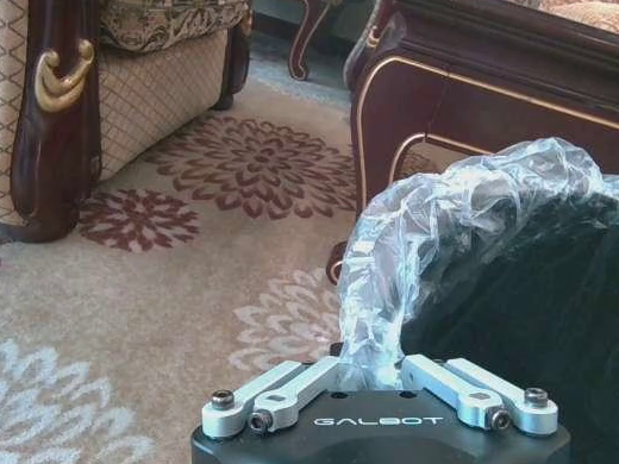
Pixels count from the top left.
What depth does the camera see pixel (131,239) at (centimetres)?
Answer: 84.0 centimetres.
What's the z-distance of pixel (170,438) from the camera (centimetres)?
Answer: 54.3 centimetres.
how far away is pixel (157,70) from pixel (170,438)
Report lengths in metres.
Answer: 0.718 metres.
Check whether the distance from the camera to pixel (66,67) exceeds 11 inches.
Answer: Yep.
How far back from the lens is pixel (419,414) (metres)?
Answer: 0.140 metres.
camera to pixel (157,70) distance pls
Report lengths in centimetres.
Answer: 96.6 centimetres.
